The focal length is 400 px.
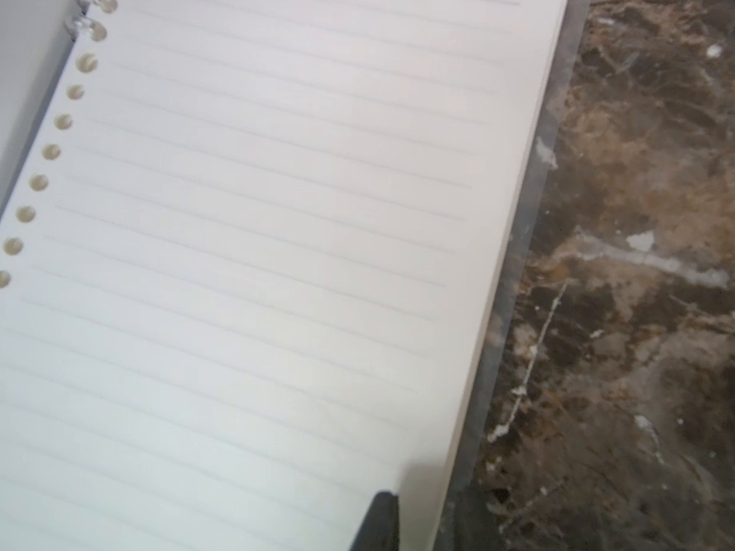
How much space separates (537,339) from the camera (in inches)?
4.13

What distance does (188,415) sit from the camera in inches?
4.68

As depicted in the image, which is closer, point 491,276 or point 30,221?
point 491,276

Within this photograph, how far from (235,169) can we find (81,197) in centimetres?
5.0

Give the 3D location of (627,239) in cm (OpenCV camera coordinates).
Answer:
(7.3, -1.0, 10.3)

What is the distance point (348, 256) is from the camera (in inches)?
4.61

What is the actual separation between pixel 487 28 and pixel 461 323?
0.275 feet

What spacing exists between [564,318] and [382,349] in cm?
5.1

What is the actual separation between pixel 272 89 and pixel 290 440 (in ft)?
0.319

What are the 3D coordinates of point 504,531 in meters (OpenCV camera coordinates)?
(0.036, 0.062, 0.100)

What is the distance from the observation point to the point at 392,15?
0.415ft

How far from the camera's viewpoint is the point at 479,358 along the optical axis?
0.352 feet

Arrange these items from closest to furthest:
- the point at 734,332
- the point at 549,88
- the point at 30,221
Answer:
the point at 734,332
the point at 549,88
the point at 30,221

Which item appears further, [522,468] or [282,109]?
[282,109]

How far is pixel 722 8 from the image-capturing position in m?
0.106

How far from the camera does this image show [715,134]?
0.101m

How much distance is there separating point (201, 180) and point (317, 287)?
0.048 metres

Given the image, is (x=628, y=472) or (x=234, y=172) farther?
(x=234, y=172)

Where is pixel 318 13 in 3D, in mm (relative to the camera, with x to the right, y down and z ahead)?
(-15, -77, 132)

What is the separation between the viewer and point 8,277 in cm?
14.1

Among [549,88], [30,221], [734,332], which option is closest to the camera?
[734,332]

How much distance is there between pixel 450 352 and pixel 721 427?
7.2cm

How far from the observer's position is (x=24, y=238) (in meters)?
0.141
